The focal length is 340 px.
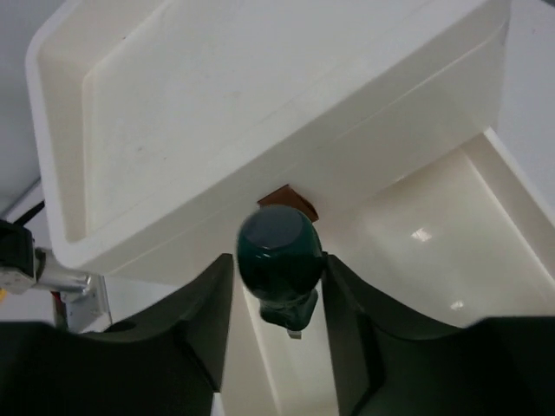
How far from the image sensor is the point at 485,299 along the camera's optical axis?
234 mm

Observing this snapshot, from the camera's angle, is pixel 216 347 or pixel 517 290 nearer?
pixel 216 347

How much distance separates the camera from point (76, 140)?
240 mm

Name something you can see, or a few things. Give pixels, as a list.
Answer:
- red-brown handle [290,201]

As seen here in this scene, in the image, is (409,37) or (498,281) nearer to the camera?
(409,37)

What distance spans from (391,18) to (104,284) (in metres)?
0.569

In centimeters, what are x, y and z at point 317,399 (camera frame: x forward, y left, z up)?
(28.5, -2.9, -15.7)

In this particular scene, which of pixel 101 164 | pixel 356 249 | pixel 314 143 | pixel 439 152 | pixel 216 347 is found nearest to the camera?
pixel 216 347

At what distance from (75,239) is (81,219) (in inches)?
0.61

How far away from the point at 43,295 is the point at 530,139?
2.551 feet

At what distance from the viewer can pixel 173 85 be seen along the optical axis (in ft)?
0.685

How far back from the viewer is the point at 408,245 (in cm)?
26.8

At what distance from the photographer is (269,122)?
0.496 feet

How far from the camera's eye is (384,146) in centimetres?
17.4

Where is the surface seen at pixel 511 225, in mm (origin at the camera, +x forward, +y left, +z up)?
(237, -160, -9)

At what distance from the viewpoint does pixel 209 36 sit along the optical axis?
0.204 metres

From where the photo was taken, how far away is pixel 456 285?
0.245m

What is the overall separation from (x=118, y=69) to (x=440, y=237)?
0.271 meters
